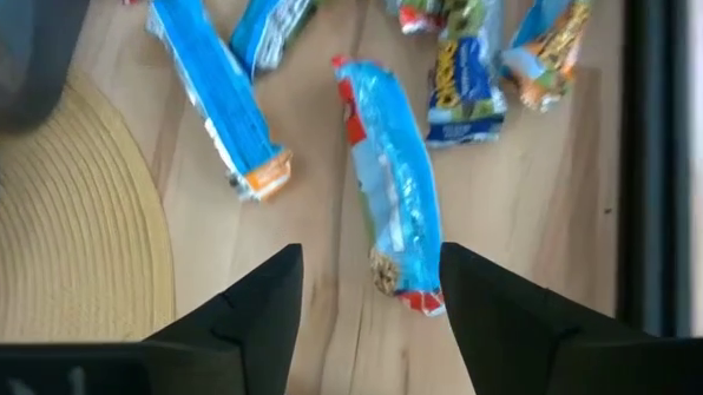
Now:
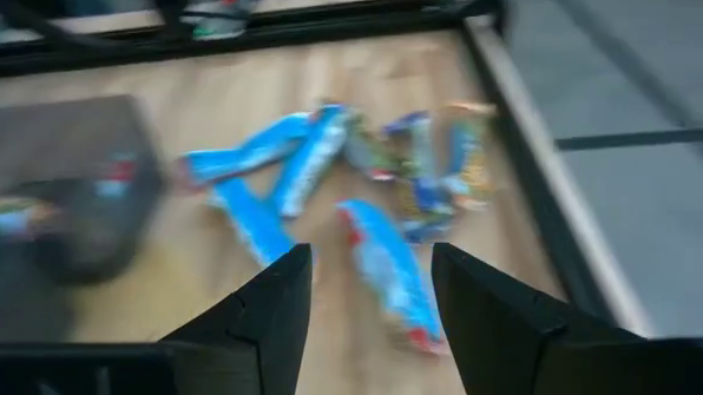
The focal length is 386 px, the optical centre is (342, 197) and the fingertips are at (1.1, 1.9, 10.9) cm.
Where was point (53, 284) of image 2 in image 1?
out of view
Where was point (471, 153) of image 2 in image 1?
[570, 7]
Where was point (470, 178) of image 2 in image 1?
[549, 56]
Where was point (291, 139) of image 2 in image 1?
out of view
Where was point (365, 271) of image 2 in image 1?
[362, 182]
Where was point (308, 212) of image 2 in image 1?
[289, 63]
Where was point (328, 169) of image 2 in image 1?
out of view
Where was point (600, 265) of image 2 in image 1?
[700, 218]
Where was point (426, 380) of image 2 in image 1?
[409, 330]
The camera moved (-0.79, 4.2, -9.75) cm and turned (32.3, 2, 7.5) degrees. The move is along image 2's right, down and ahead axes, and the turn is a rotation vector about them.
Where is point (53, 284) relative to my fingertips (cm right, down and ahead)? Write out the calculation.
In image 1: out of view, so can't triangulate
Depth ≈ 24.9 cm
Right of the camera ≈ -18.9 cm
Down from the camera ≈ 5.7 cm
Offset = (right, down, depth) - fingertips = (-18.9, 5.7, 24.9) - (1.1, 1.9, 10.9) = (-20.0, 3.8, 14.0) cm
Between the fingers? no
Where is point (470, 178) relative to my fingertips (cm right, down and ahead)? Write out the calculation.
In image 1: (549, 56)
Lens distortion: small
Without the rotation = (549, 56) rotated by (-32.3, -2, -7.5) degrees = (516, 257)
Disparity in y = 257 - 178 = 79 px
Pixels from centre = 257 - 197 = 60 px
Depth = (focal length * move down - pixels from centre * move ahead) / disparity = (386 * 4.2 - 60 * (-9.75)) / 79 = (1621.2 - (-585)) / 79 = 2206.2 / 79 = 27.9 cm
Right of the camera = (x - centre x) * depth / focal length = (470 - 342) * 27.9 / 386 = 9.3 cm
Down from the camera = (y - centre y) * depth / focal length = (178 - 197) * 27.9 / 386 = -1.4 cm
Offset = (right, down, depth) - fingertips = (9.3, -1.4, 27.9) - (1.1, 1.9, 10.9) = (8.2, -3.3, 17.0) cm
Between the fingers? no
